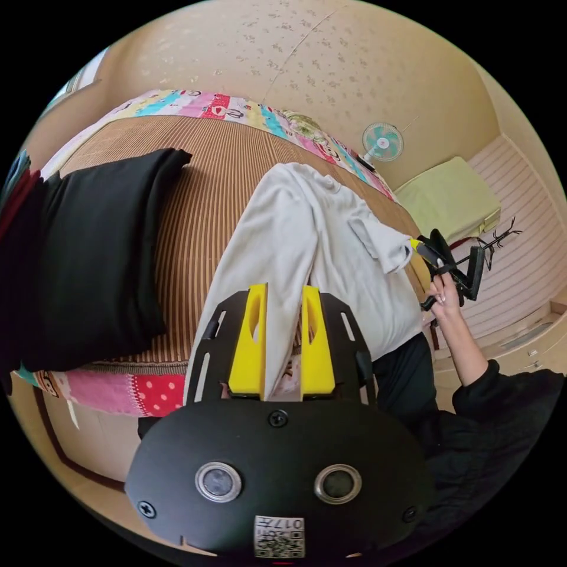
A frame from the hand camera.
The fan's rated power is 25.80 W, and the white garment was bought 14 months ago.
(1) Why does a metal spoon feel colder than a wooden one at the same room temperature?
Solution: Metal conducts heat away from your hand faster than wood does.
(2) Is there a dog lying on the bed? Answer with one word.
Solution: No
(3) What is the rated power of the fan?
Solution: 25.80 W
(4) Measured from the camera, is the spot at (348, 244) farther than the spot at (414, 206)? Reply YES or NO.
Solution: NO
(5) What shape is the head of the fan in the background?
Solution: Round
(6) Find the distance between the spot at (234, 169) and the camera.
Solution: 436 millimeters
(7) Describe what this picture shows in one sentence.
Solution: A gripper with yellow jaws is held over a bed with a striped brown cover, where a white garment is laid out beside folded dark clothes, while a person in black holds another gripper on the right.
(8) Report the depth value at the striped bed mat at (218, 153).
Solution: 438 millimeters
